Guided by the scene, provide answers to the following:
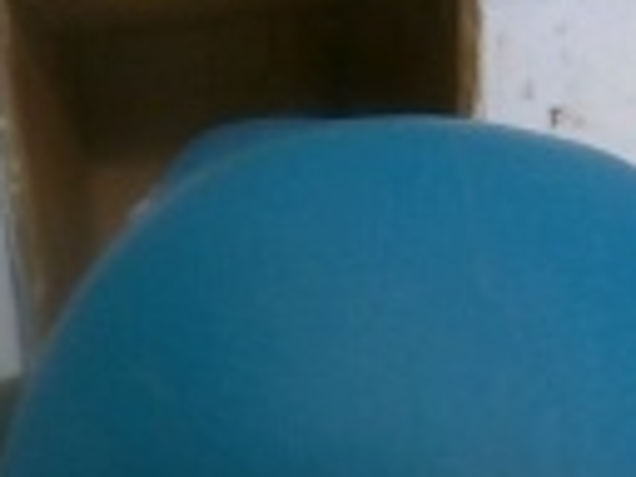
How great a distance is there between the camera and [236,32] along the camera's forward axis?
1.269 feet

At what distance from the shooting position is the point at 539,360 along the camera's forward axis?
0.072 m

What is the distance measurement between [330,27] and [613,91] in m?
0.107

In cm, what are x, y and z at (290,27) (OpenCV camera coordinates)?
(-1.1, -7.3, 38.9)

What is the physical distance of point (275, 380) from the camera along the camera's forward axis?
70 millimetres

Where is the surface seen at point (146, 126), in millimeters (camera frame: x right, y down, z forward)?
(-61, -39, 385)

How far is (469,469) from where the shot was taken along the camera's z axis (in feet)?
0.221

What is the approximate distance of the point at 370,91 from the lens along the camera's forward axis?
13.15 inches

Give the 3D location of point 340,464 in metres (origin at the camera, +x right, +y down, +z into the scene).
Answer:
(0.001, 0.014, 0.067)

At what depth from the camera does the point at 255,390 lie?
70 mm

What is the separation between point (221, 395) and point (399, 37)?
229 mm

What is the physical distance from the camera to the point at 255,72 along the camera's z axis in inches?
15.31

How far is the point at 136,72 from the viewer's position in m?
0.384

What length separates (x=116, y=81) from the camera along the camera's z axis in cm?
38.3
